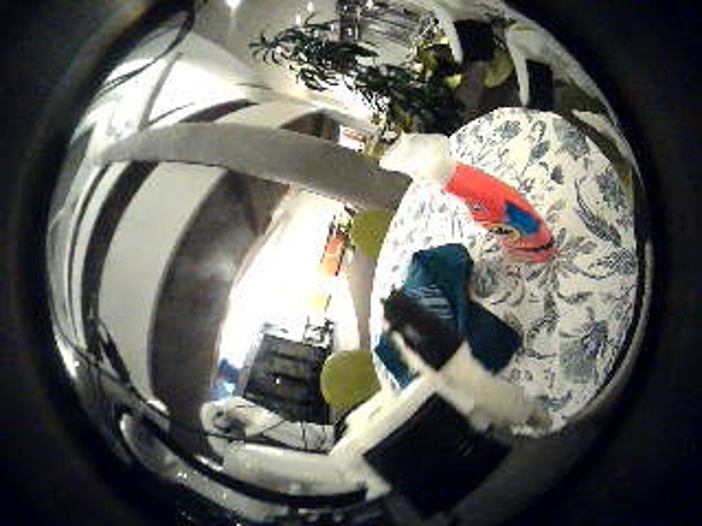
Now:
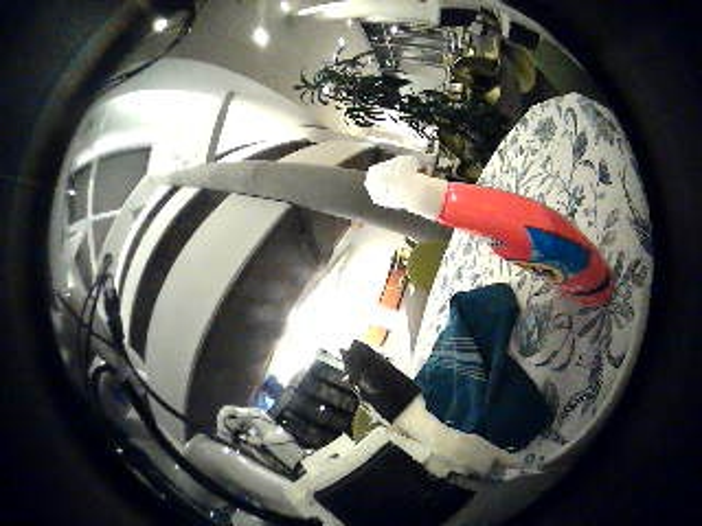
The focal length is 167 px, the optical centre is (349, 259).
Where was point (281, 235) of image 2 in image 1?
[217, 204]
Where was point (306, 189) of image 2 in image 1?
[244, 152]
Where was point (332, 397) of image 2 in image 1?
[287, 369]
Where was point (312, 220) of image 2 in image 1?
[248, 187]
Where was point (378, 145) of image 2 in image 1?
[321, 110]
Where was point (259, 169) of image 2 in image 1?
[195, 132]
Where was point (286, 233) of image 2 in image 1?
[221, 201]
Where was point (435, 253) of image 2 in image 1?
[382, 220]
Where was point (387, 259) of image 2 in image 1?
[324, 227]
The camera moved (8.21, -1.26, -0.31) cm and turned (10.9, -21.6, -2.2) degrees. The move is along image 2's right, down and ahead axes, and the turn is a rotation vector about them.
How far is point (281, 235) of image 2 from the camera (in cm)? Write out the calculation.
Match in image 1: (217, 204)
Lens distortion: too large to triangulate
Depth by eye ≈ 217.0 cm
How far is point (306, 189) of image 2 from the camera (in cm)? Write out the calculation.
Match in image 1: (244, 152)
Lens distortion: too large to triangulate
Depth by eye ≈ 191.7 cm
